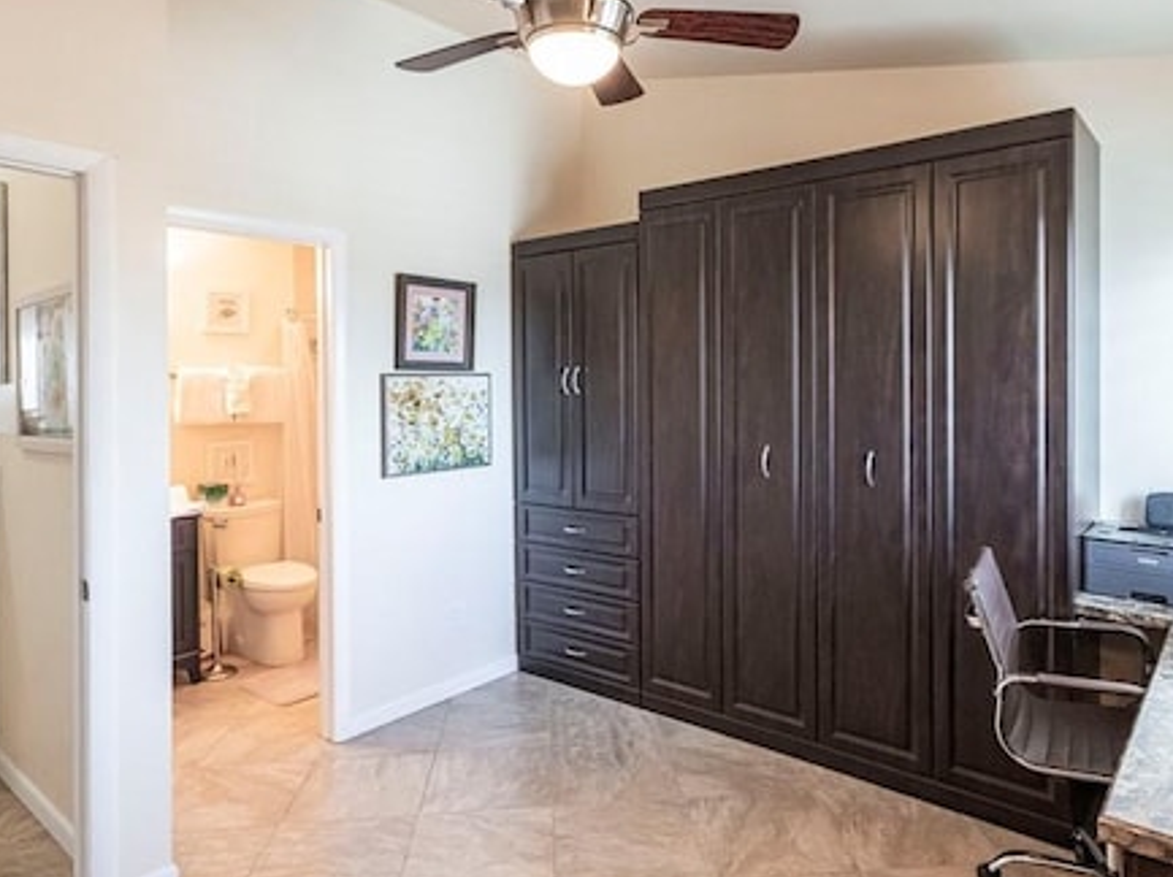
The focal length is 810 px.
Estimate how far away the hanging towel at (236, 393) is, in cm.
463.7
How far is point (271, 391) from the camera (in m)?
4.727
